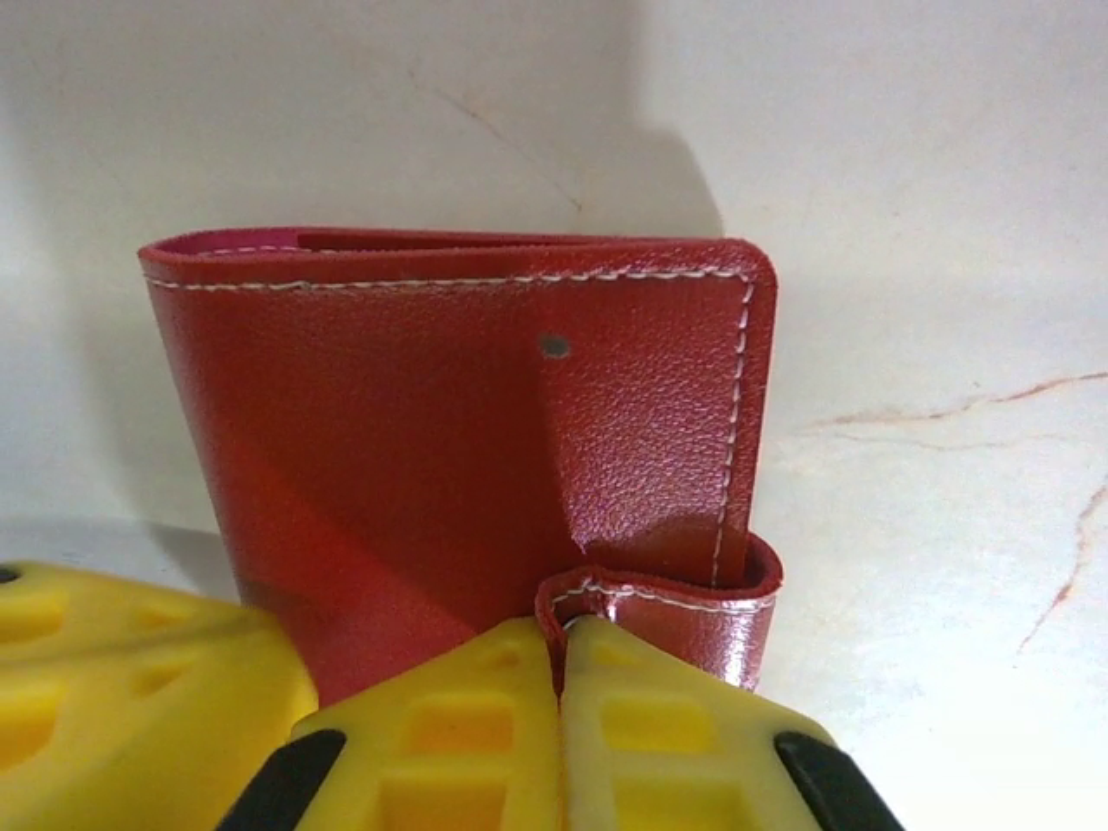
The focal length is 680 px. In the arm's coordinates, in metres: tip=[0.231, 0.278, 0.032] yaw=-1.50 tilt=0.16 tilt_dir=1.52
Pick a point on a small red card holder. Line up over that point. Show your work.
Small red card holder: pixel (459, 433)
Spot straight below the gripper: (578, 574)
Error right in the picture ≈ -0.012 m
Error up in the picture ≈ 0.034 m
Picture right, in the arm's axes = (cos(yaw), sin(yaw)) = (cos(-1.50), sin(-1.50)) = (0.071, -0.997)
Picture up, in the arm's axes = (-sin(yaw), cos(yaw)) = (0.997, 0.071)
Move = error right × picture right + error up × picture up = -0.012 × (0.071, -0.997) + 0.034 × (0.997, 0.071) = (0.033, 0.014) m
New position = tip + move = (0.231, 0.278) + (0.033, 0.014) = (0.264, 0.292) m
Distance to move = √(0.033² + 0.014²) = 0.036 m
Lined up before moving (within 0.02 m)? 0.036 ≥ 0.02, so no
